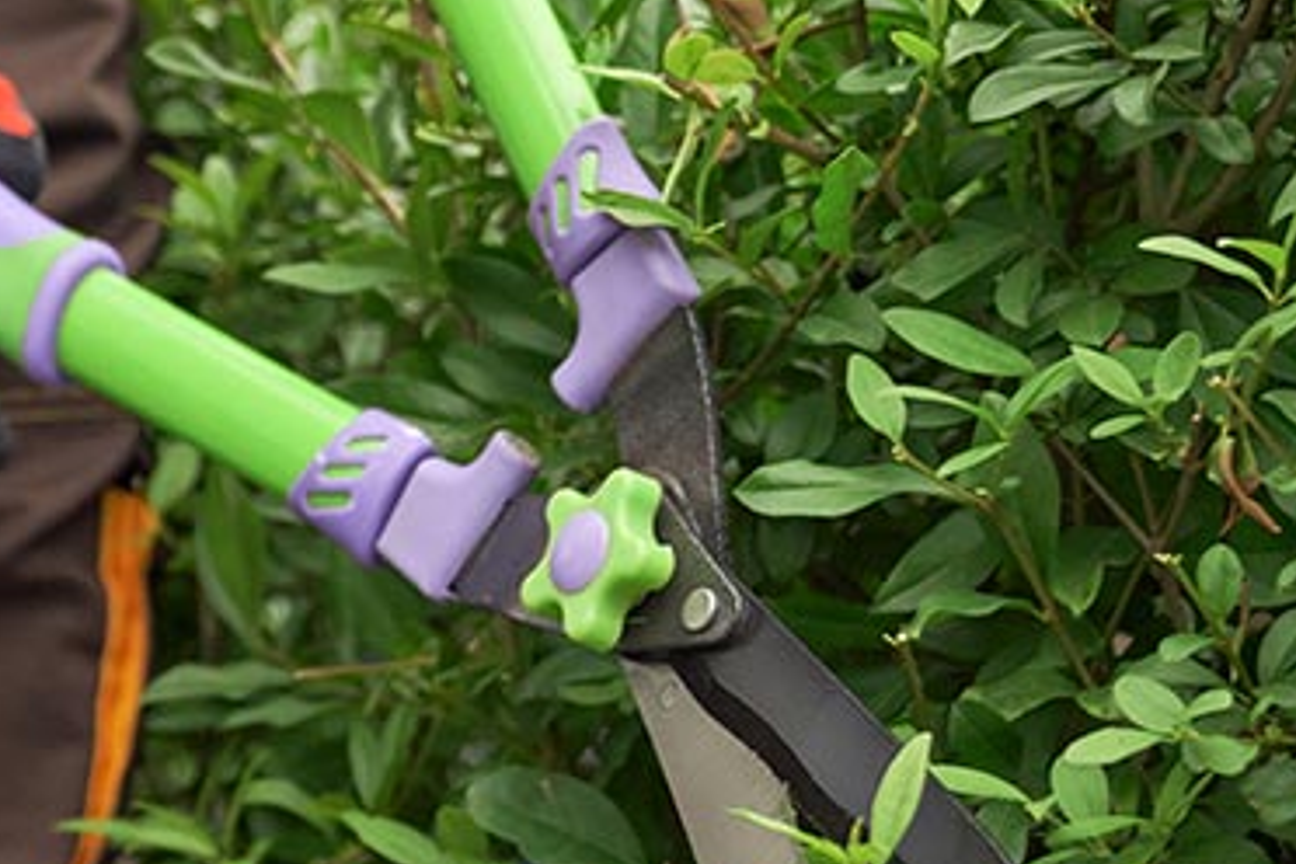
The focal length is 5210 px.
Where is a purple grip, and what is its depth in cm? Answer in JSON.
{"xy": [604, 263], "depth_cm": 139.9}
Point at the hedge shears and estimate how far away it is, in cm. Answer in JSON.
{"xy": [524, 520], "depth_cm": 138.9}
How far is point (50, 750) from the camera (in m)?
1.619
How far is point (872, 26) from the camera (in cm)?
143.7
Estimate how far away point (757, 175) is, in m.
1.470
